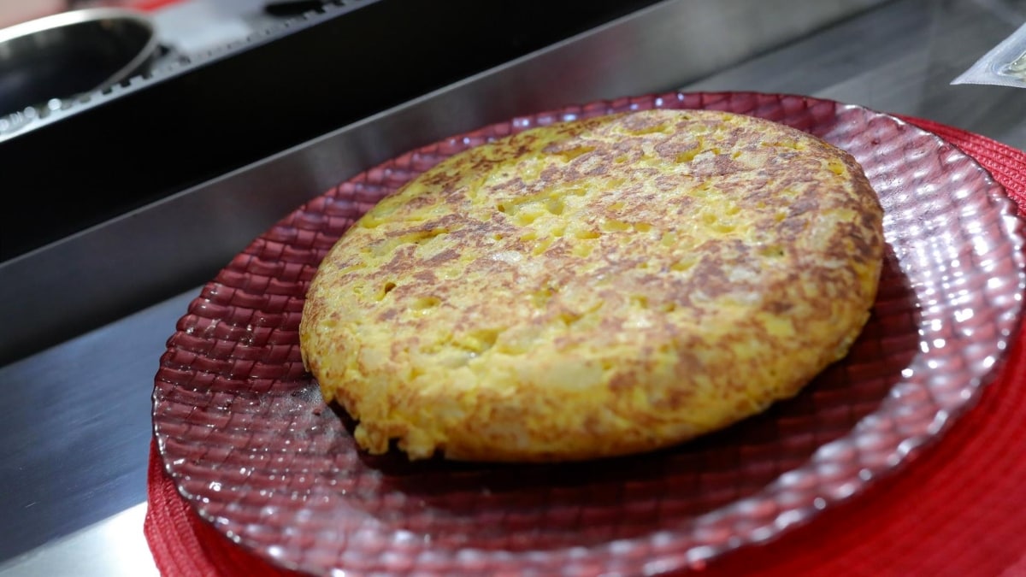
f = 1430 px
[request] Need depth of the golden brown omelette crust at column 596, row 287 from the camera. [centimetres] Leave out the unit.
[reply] 52
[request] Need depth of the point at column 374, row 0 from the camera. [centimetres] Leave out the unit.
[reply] 68
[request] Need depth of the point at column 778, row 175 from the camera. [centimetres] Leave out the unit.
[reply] 55
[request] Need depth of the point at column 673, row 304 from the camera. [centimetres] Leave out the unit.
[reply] 50
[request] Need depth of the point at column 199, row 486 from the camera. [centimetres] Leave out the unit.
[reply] 52
